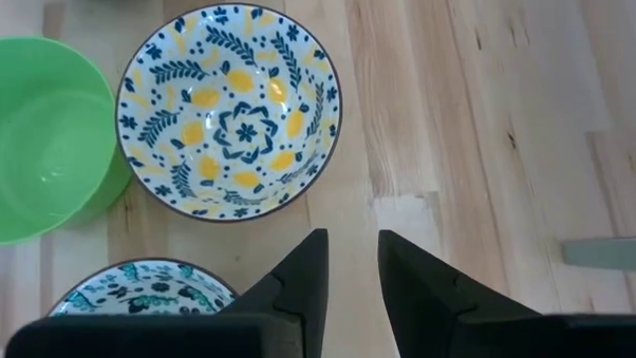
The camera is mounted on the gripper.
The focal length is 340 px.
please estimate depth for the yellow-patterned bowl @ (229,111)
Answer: 232 mm
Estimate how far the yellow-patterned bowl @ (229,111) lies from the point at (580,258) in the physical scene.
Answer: 245 mm
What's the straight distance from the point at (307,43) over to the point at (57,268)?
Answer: 214 mm
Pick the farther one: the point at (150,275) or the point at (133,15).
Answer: the point at (133,15)
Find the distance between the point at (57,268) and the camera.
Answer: 223 mm
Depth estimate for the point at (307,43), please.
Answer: 193 mm
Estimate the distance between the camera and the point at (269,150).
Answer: 228 mm
